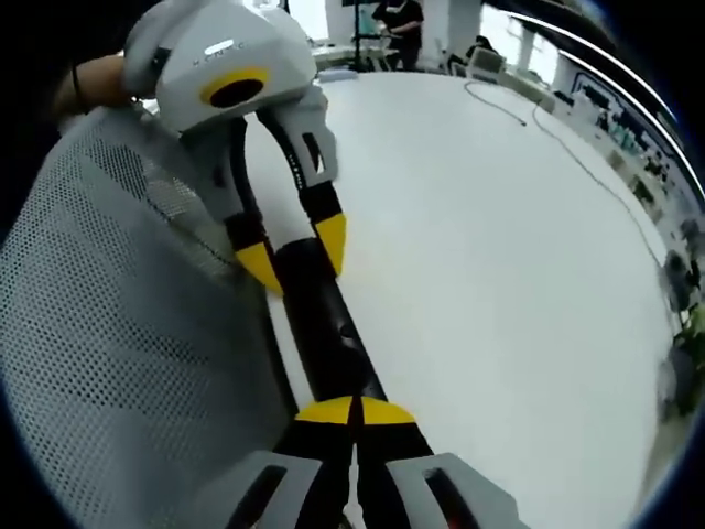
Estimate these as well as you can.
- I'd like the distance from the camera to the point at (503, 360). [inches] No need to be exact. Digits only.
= 6
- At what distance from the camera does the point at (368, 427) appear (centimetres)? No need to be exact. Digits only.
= 8
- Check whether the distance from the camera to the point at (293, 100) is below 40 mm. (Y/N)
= N
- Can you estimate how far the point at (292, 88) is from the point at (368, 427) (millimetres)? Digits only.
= 160
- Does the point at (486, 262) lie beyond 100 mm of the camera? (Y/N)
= Y
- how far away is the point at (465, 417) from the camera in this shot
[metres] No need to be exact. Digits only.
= 0.13
